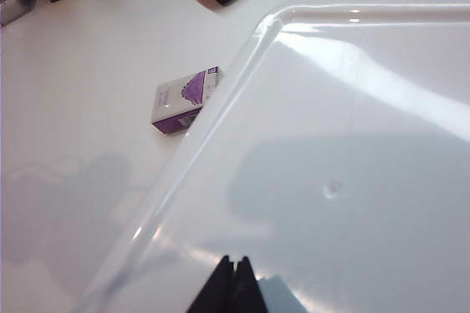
What's the lateral misalignment of the box @ x=181, y=98 relative to the jaws?

Left: 0.090 m.

find the forward offset of the box @ x=181, y=98 from the fingertips along the tool axis

0.281 m.

